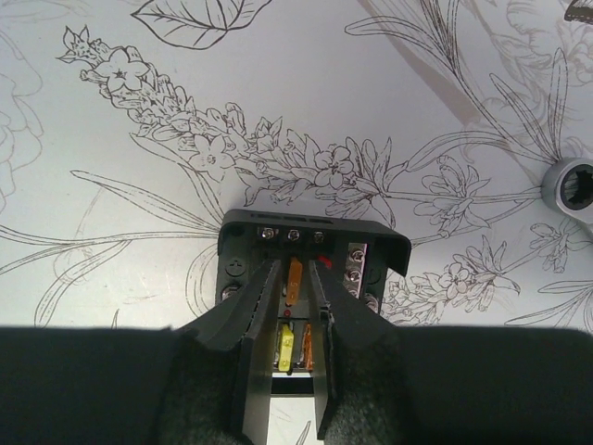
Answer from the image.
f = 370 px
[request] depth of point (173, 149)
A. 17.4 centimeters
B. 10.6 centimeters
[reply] A. 17.4 centimeters
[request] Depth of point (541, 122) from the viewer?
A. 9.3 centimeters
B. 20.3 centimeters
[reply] B. 20.3 centimeters
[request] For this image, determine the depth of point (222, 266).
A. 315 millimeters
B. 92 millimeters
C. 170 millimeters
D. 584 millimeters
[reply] C. 170 millimeters
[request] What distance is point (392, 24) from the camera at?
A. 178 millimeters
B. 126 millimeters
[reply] A. 178 millimeters
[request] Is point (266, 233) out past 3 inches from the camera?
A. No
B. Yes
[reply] B. Yes
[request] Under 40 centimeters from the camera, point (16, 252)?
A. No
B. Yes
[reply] B. Yes
